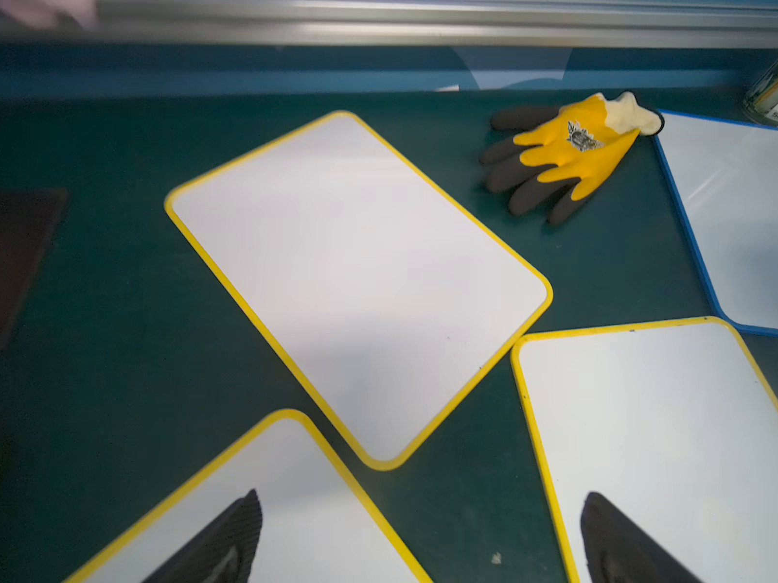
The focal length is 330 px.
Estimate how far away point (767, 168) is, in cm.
38.5
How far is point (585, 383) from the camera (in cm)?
25.5
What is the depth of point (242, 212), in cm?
29.8
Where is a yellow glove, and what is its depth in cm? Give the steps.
Pixel: (574, 150)
Edge pixels: (530, 107), (602, 182)
Span in the image = √((602 - 530)² + (182 - 107)²) = 104 px
Physical span ≈ 11.1 cm
Distance from the camera = focal length × physical span / span in the image = 330 × 11.1 / 104 = 35.2 cm
